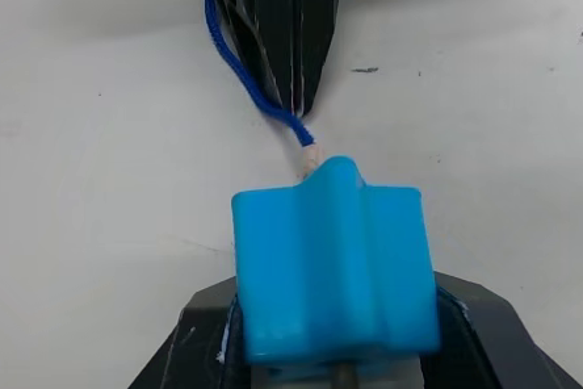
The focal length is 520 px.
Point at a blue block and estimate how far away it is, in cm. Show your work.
Pixel: (332, 260)
Opposite edges: (320, 167), (346, 358)
Apparent span = sqrt((346 - 320)^2 + (358 - 167)^2) = 193 px
Real span: about 3.0 cm
Distance from the camera = focal length * real span / apparent span = 520 * 3.0 / 193 = 8.1 cm
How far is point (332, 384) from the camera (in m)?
0.092
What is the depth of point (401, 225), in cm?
8.3
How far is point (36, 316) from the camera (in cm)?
10.5
